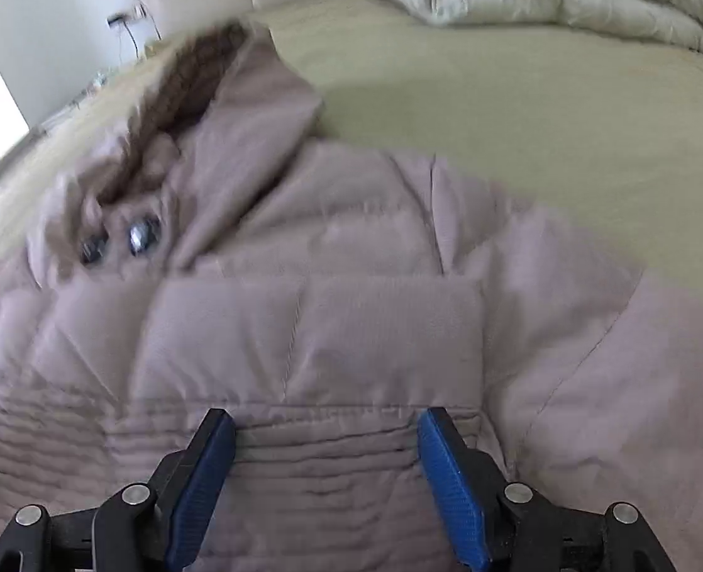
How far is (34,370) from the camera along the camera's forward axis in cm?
14.0

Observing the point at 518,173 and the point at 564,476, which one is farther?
the point at 518,173

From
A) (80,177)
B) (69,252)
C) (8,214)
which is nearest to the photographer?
(69,252)

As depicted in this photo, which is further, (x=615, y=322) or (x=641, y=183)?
(x=641, y=183)

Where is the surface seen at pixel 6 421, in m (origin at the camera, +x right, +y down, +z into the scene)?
(-0.157, 0.058, 0.118)

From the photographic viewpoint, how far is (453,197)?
181 mm

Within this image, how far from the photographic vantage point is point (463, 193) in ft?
0.602

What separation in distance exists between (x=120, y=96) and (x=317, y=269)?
0.853 metres

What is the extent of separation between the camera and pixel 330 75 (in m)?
0.440

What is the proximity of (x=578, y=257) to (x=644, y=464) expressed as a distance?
0.311 feet

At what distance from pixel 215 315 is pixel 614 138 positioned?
0.338 m

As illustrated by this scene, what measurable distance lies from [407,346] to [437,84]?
346mm

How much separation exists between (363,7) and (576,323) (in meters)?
1.118

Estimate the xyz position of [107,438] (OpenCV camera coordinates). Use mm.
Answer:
(-98, 60, 128)

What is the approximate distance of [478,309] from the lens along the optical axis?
0.136 meters

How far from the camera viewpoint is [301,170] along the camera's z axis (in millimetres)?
208

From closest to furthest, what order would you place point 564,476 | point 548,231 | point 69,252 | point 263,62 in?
point 564,476
point 548,231
point 69,252
point 263,62

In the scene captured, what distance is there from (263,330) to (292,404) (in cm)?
3.1

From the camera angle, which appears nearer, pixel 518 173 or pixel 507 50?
pixel 518 173

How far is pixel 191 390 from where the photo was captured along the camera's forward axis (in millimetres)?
126

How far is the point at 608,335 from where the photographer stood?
13.4cm

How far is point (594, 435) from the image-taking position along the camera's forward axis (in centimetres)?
11.0

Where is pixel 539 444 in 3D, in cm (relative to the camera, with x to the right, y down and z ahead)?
(6.5, 5.2, 11.4)
